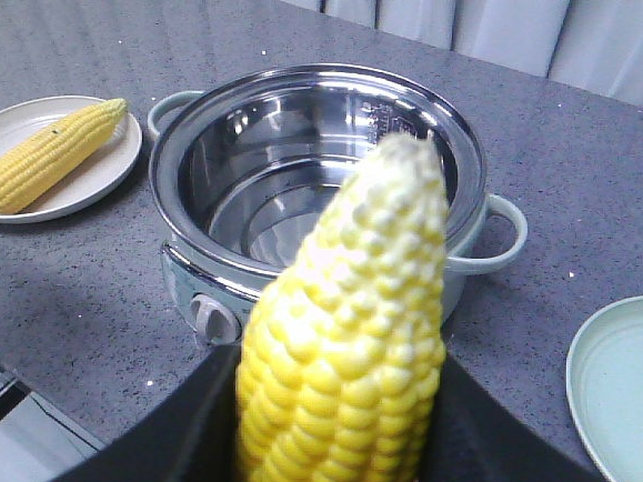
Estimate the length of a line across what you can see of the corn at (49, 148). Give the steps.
True size ≈ 4.8 cm
Edges: (38, 131), (66, 173)
Size in pixels = √((66 - 38)² + (173 - 131)²) = 50 px
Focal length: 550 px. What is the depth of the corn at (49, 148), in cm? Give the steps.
Distance from the camera = focal length × true size / size in pixels = 550 × 4.8 / 50 = 52.8 cm
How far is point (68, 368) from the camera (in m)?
0.434
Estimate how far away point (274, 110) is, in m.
0.477
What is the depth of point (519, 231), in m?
0.366
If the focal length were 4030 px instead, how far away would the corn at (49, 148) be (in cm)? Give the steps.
Distance from the camera = focal length × true size / size in pixels = 4030 × 4.8 / 50 = 386.9 cm
